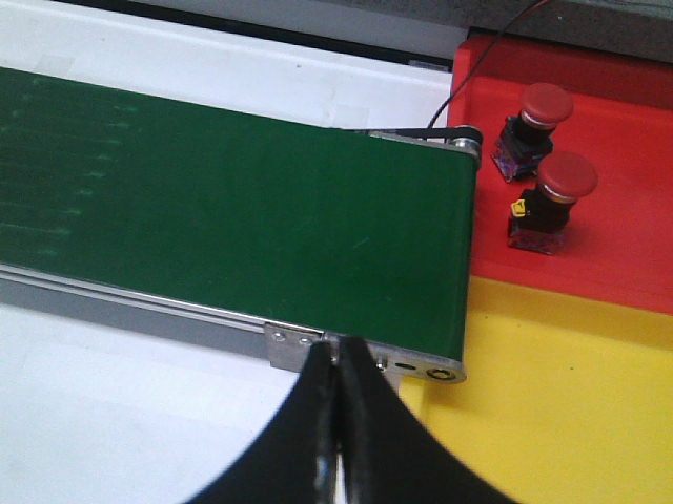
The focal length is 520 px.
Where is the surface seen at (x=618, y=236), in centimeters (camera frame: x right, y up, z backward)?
(22.4, 0.2, -40.9)

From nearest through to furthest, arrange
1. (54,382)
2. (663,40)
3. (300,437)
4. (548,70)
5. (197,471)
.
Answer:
(300,437)
(197,471)
(54,382)
(663,40)
(548,70)

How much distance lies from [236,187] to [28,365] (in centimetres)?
17.8

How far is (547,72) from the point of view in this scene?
48.2cm

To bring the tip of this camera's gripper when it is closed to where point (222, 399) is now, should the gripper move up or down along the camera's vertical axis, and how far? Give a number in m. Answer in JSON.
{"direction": "down", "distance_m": 0.071}

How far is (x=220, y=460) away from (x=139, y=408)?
0.203 ft

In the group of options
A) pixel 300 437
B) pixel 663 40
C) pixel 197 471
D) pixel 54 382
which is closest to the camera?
pixel 300 437

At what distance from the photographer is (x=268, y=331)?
0.968ft

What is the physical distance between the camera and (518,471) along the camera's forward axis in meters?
0.32

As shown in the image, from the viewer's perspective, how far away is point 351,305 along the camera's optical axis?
0.29 m

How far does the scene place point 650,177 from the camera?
0.44 meters

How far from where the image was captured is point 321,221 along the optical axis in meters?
0.32

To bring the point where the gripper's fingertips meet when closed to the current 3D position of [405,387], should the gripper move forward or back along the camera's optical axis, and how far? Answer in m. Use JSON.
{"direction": "forward", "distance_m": 0.197}

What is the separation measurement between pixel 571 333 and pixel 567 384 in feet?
0.12

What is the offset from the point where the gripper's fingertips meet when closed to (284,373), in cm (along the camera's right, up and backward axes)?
(-3.5, -5.7, -22.9)

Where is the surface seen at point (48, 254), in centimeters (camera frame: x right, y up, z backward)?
(-16.5, -0.9, -30.3)

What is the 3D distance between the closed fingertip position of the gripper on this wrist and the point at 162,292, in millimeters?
203

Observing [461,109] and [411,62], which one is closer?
[461,109]

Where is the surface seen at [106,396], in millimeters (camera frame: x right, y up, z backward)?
(-144, -100, -332)

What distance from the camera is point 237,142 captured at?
35.4cm

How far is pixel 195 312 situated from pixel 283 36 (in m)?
0.33

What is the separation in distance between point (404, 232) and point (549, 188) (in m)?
0.10

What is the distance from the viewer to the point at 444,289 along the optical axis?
11.90 inches

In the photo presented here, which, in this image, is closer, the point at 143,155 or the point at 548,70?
the point at 143,155

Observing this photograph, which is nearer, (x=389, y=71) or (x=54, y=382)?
(x=54, y=382)

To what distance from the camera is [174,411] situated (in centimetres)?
32.9

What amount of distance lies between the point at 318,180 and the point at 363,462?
0.919 feet
